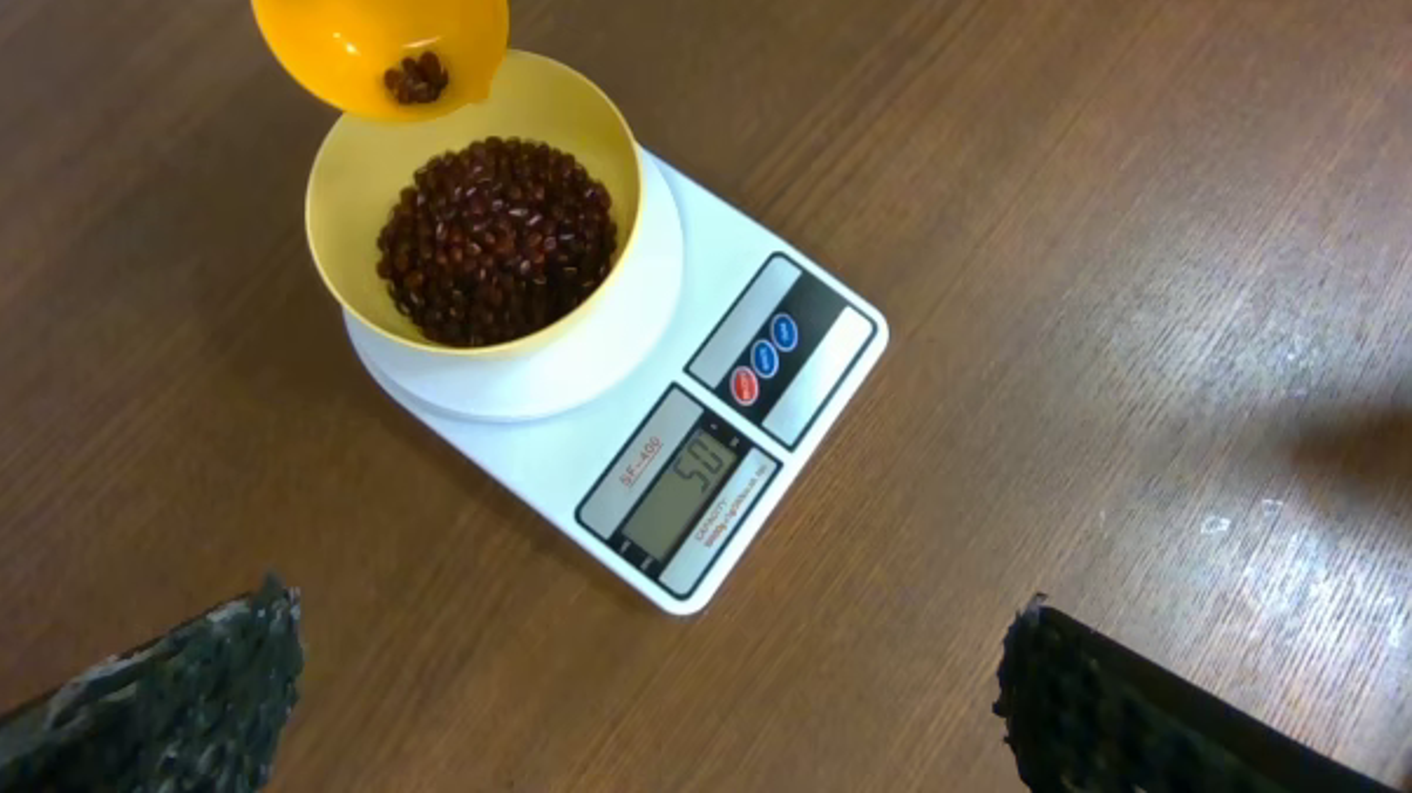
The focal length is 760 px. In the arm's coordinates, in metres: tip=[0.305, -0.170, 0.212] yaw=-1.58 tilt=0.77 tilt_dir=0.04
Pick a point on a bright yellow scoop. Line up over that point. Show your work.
Bright yellow scoop: pixel (376, 31)
Where the gripper would land: (685, 623)
Offset right in the image ≈ -0.090 m
Offset up in the image ≈ 0.167 m
Image right, in the arm's axes = (cos(yaw), sin(yaw)) = (cos(-1.58), sin(-1.58)) = (-0.009, -1.000)
Image up, in the arm's axes = (-sin(yaw), cos(yaw)) = (1.000, -0.009)
Move = offset right × image right + offset up × image up = -0.090 × (-0.009, -1.000) + 0.167 × (1.000, -0.009) = (0.168, 0.088) m
Target = tip + move = (0.305, -0.170) + (0.168, 0.088) = (0.473, -0.082) m
Distance to move = √(0.168² + 0.088²) = 0.190 m
Lined up before moving (within 0.02 m)? 0.190 ≥ 0.02, so no
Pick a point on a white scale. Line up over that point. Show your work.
White scale: pixel (686, 442)
Where the gripper would land: (685, 623)
Offset right in the image ≈ 0.000 m
Offset up in the image ≈ 0.070 m
Image right, in the arm's axes = (cos(yaw), sin(yaw)) = (cos(-1.58), sin(-1.58)) = (-0.009, -1.000)
Image up, in the arm's axes = (-sin(yaw), cos(yaw)) = (1.000, -0.009)
Move = offset right × image right + offset up × image up = 0.000 × (-0.009, -1.000) + 0.070 × (1.000, -0.009) = (0.070, -0.001) m
Target = tip + move = (0.305, -0.170) + (0.070, -0.001) = (0.375, -0.171) m
Distance to move = √(0.070² + (-0.001)²) = 0.070 m
Lined up before moving (within 0.02 m)? 0.070 ≥ 0.02, so no
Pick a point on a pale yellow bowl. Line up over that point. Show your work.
Pale yellow bowl: pixel (498, 242)
Where the gripper would land: (685, 623)
Offset right in the image ≈ -0.072 m
Offset up in the image ≈ 0.141 m
Image right, in the arm's axes = (cos(yaw), sin(yaw)) = (cos(-1.58), sin(-1.58)) = (-0.009, -1.000)
Image up, in the arm's axes = (-sin(yaw), cos(yaw)) = (1.000, -0.009)
Move = offset right × image right + offset up × image up = -0.072 × (-0.009, -1.000) + 0.141 × (1.000, -0.009) = (0.142, 0.071) m
Target = tip + move = (0.305, -0.170) + (0.142, 0.071) = (0.447, -0.099) m
Distance to move = √(0.142² + 0.071²) = 0.159 m
Lined up before moving (within 0.02 m)? 0.159 ≥ 0.02, so no
